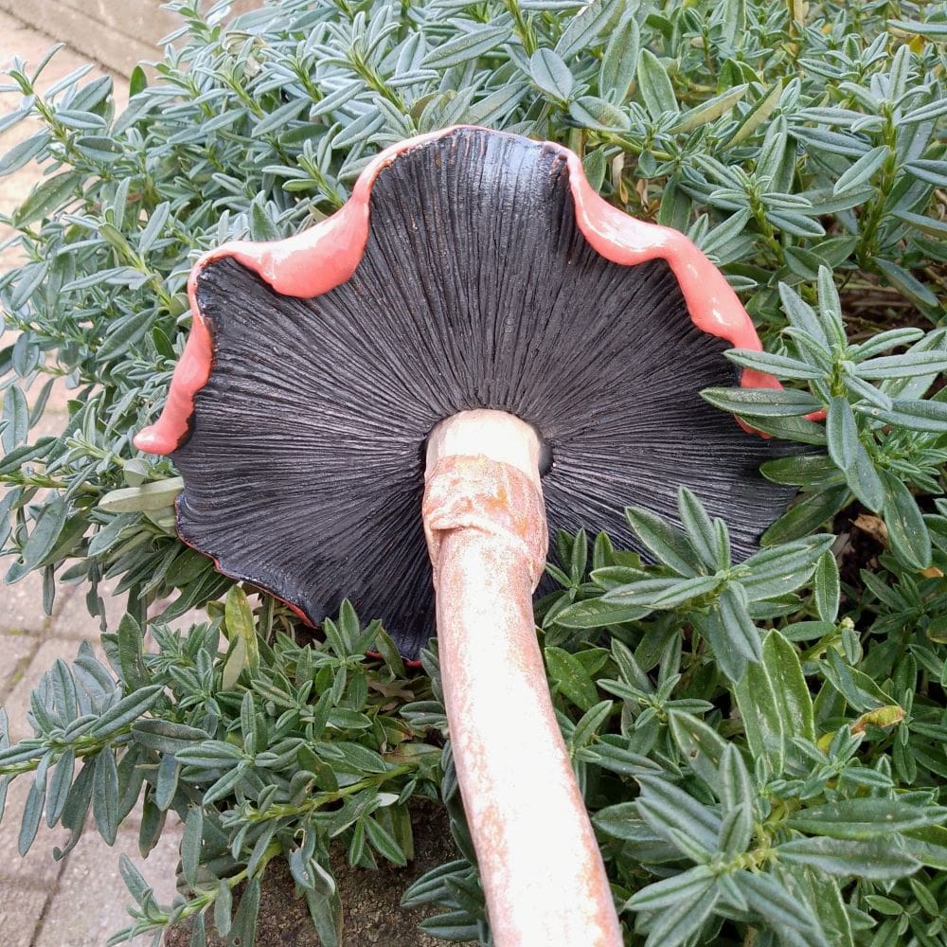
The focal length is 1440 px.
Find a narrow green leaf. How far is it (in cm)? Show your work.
Location: (849, 858)
Endpoints: (776, 850), (920, 864)
Apparent size = √((920 - 776)² + (864 - 850)²) = 145 px
Actual size ≈ 3.3 cm
Depth = focal length · actual size / apparent size = 1440 · 3.3 / 145 = 32.8 cm
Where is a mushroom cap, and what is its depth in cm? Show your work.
Location: (439, 355)
Endpoints: (141, 445), (747, 317)
Apparent size = √((747 - 141)² + (445 - 317)²) = 619 px
Actual size ≈ 18.8 cm
Depth = focal length · actual size / apparent size = 1440 · 18.8 / 619 = 43.7 cm
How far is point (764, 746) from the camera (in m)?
0.362
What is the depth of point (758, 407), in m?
0.400
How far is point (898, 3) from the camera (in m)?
0.562
